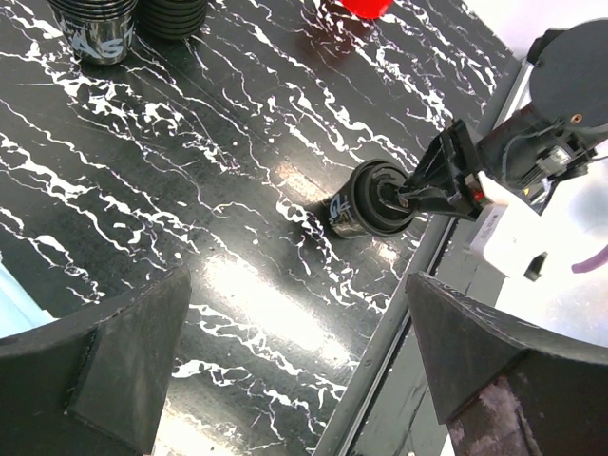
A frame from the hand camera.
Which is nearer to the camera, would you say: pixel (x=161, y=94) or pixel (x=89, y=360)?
pixel (x=89, y=360)

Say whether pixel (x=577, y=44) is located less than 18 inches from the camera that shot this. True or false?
true

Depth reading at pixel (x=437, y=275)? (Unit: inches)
21.4 inches

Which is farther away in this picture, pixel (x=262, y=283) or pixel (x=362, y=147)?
pixel (x=362, y=147)

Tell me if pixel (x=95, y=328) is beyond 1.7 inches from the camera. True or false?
true

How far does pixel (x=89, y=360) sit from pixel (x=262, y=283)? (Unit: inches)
14.4 inches

